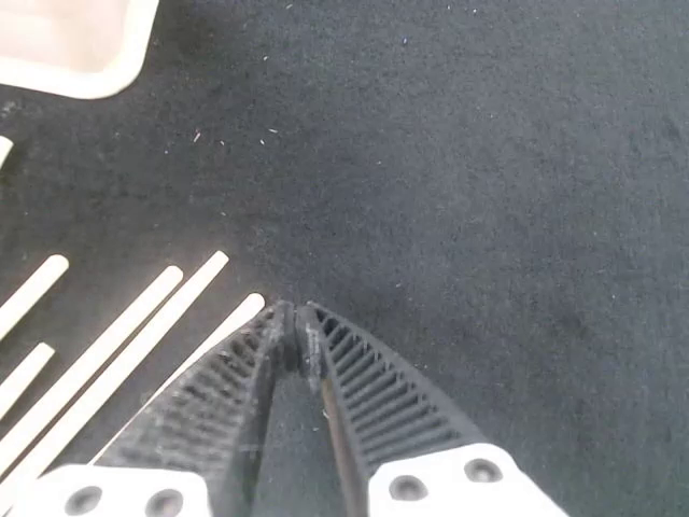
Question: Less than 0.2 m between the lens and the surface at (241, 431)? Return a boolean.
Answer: True

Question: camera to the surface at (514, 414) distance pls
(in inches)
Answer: 6.3 in.

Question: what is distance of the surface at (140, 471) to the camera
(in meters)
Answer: 0.077 m.

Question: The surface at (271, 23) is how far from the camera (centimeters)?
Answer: 18.2 cm.

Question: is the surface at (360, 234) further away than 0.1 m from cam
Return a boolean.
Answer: True

